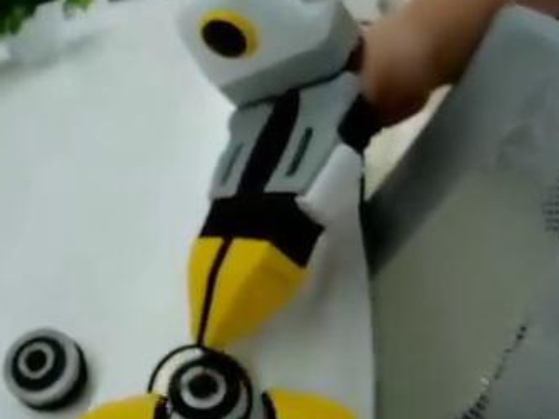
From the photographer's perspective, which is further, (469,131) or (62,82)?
(62,82)

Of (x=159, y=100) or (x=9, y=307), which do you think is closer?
(x=9, y=307)

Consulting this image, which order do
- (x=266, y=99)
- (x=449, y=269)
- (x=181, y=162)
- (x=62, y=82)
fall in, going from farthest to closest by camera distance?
(x=62, y=82)
(x=181, y=162)
(x=449, y=269)
(x=266, y=99)

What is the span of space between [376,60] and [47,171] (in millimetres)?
283

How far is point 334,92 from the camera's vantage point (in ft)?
0.50

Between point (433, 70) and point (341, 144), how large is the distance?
0.11m

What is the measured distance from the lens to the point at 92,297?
0.18 metres

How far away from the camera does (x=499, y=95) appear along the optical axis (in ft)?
0.60

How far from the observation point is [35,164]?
28.0 centimetres

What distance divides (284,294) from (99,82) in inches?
18.07

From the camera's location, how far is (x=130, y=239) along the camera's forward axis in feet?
0.71

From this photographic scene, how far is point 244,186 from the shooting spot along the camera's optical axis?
0.539 ft

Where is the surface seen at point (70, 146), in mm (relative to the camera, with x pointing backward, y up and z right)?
(-306, 67, -204)

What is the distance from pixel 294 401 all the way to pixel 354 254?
14.3cm

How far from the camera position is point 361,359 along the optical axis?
0.561ft

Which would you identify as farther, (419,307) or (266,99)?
(419,307)

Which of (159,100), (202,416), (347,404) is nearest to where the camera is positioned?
(202,416)

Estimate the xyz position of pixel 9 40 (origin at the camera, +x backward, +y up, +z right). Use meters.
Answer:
(-0.521, 0.372, -0.537)

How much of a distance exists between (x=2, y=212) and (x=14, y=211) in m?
0.01

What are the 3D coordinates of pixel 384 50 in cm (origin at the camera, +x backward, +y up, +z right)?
(-18.5, 9.0, 6.4)

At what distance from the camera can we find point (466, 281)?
188 millimetres

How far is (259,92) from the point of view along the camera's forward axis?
0.18 m

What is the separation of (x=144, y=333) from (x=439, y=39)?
24.9 cm
